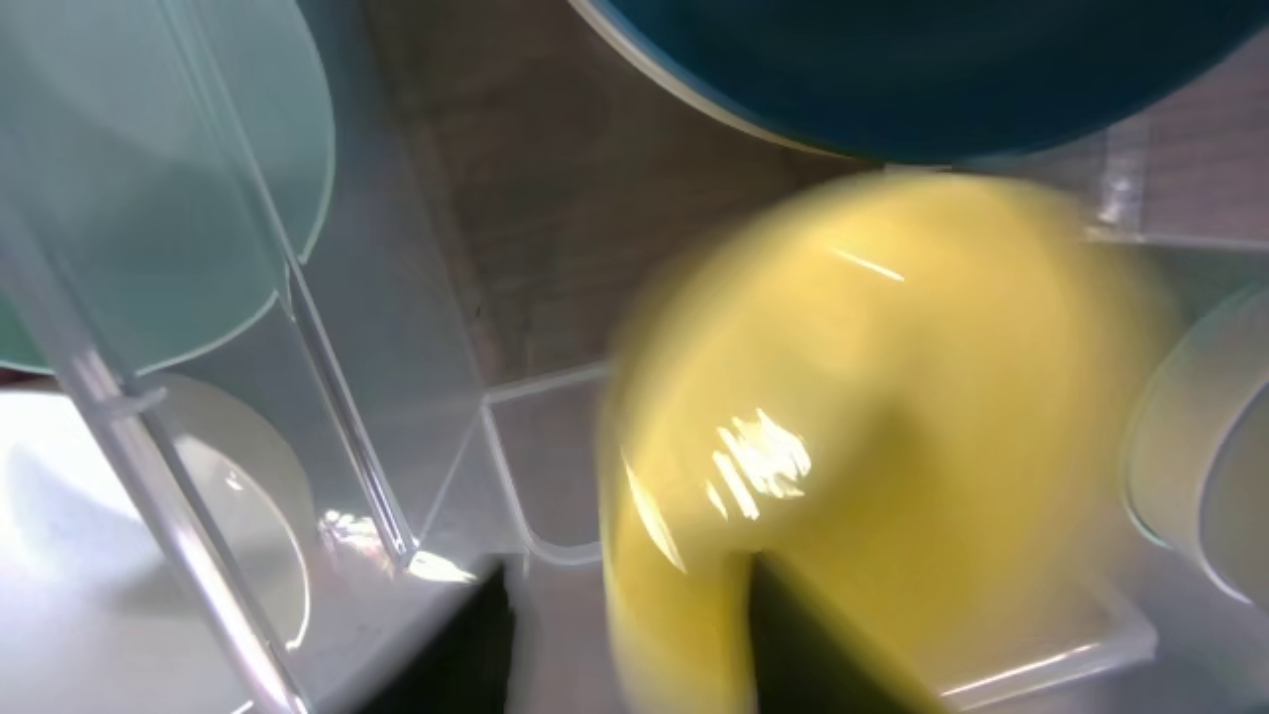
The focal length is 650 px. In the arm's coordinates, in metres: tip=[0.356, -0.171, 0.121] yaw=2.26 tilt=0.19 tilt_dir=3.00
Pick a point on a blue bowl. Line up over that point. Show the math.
Blue bowl: pixel (897, 80)
Going straight down, the gripper lands at: (580, 333)
Offset right in the picture ≈ 0.080 m
Offset up in the picture ≈ 0.078 m
Picture right, in the arm's axes = (cos(yaw), sin(yaw)) = (cos(2.26), sin(2.26)) = (-0.636, 0.772)
Picture up, in the arm's axes = (-sin(yaw), cos(yaw)) = (-0.772, -0.636)
Move = offset right * picture right + offset up * picture up = 0.080 * (-0.636, 0.772) + 0.078 * (-0.772, -0.636) = (-0.111, 0.012) m
New position = tip + move = (0.356, -0.171) + (-0.111, 0.012) = (0.245, -0.159) m
Distance to move = sqrt((-0.111)^2 + 0.012^2) = 0.112 m
Lined up before the move (within 0.02 m)? 0.112 >= 0.02, so no
